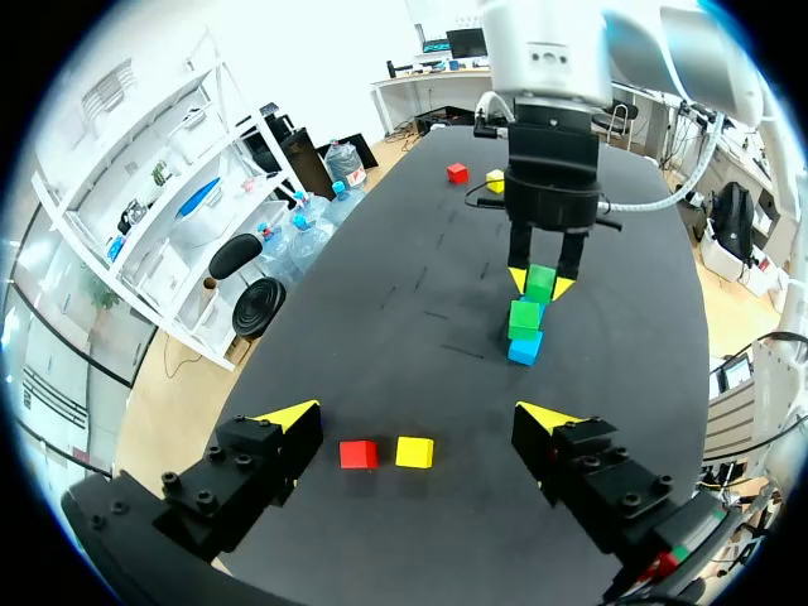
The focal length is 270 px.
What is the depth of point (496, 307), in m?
0.326
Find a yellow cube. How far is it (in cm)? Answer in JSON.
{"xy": [413, 453], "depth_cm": 22.8}
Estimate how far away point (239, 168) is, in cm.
135.5
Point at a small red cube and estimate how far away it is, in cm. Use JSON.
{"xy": [360, 453], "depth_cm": 23.8}
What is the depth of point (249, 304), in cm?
105.6
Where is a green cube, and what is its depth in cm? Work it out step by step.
Pixel: (525, 312)
Opposite edges: (522, 340), (526, 302)
Span in the image = sqrt((526 - 522)**2 + (340 - 302)**2) = 38 px
Real span ~ 3.8 cm
Distance = focal length * real span / span in the image = 270 * 3.8 / 38 = 27.0 cm
